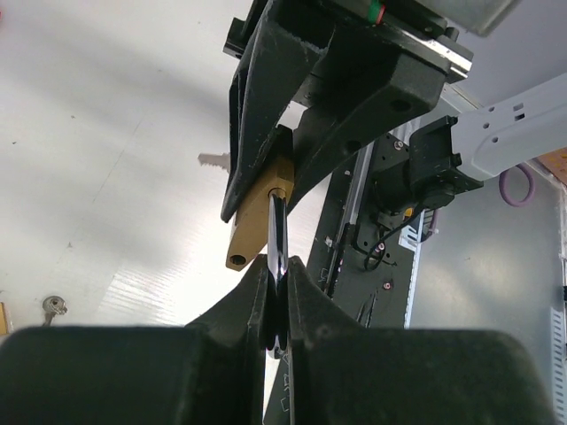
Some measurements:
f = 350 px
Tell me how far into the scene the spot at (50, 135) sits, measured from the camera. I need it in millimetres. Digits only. 325
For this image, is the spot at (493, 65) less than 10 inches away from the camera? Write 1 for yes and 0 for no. 0
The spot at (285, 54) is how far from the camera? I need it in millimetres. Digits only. 110
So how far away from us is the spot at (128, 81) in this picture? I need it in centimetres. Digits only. 37
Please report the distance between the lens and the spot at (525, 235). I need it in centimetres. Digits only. 65
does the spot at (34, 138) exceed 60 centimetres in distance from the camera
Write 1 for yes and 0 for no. 0
